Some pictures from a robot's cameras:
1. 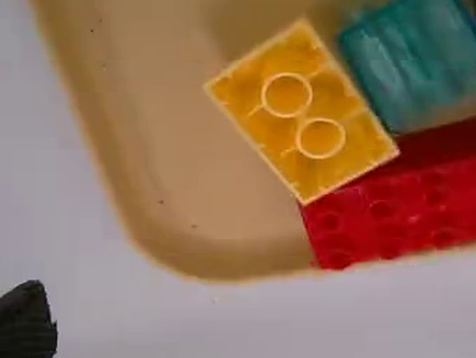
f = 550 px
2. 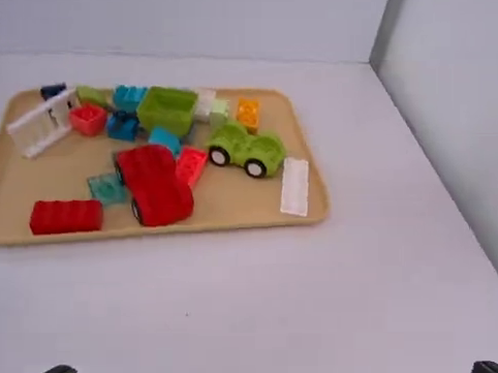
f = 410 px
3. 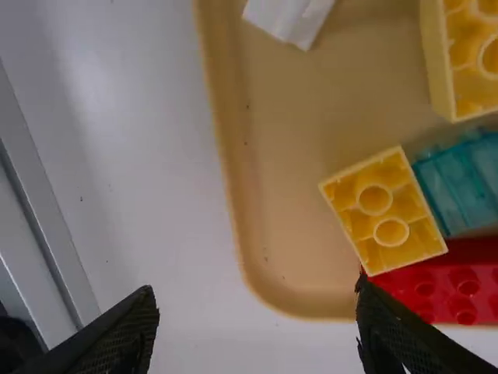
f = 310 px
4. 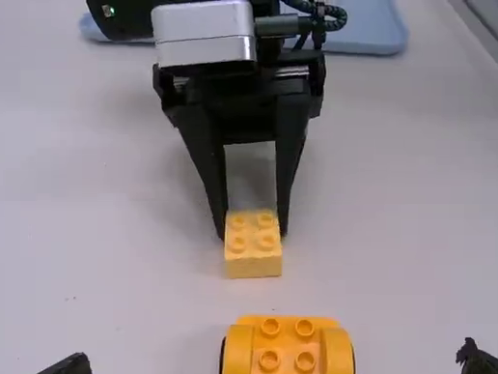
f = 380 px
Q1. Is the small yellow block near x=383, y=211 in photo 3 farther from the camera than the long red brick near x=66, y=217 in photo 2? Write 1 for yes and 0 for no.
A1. 0

